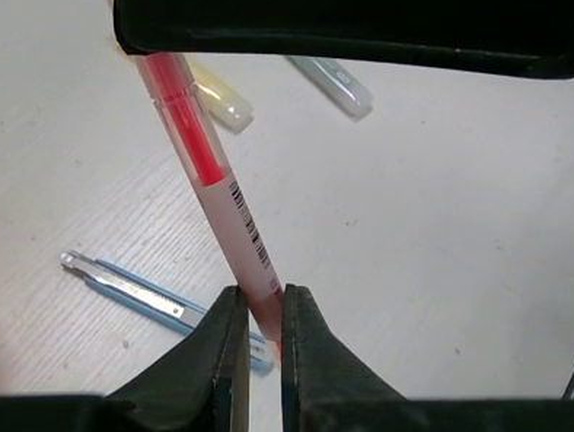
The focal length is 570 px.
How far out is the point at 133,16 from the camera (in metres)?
0.107

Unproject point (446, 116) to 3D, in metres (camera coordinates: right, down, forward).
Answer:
(0.129, -0.080, 0.459)

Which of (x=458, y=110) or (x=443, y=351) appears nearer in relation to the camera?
(x=443, y=351)

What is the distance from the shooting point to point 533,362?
376mm

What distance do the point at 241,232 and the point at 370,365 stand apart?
24.4 cm

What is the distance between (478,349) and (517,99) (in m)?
0.227

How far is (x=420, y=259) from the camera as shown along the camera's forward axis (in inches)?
15.61

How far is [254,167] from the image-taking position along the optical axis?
1.334 ft

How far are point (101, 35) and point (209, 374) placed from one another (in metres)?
0.406

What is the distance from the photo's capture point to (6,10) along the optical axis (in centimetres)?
43.1

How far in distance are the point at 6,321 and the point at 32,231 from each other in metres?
0.059

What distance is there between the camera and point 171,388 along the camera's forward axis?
3.14 inches

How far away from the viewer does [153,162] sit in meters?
0.394

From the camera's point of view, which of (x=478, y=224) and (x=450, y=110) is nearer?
(x=478, y=224)

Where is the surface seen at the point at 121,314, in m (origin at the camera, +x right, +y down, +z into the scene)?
(-0.100, 0.059, 0.343)

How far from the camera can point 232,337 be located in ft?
0.341

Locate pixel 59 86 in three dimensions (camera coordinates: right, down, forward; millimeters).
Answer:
(-162, -91, 409)

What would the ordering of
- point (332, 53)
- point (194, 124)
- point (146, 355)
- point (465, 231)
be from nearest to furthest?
point (332, 53), point (194, 124), point (146, 355), point (465, 231)

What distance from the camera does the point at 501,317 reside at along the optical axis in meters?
0.387

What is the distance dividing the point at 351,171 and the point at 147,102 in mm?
156

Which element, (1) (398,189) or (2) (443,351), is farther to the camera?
(1) (398,189)

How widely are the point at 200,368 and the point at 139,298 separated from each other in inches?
10.58

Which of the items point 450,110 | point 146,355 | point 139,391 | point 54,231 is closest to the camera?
point 139,391
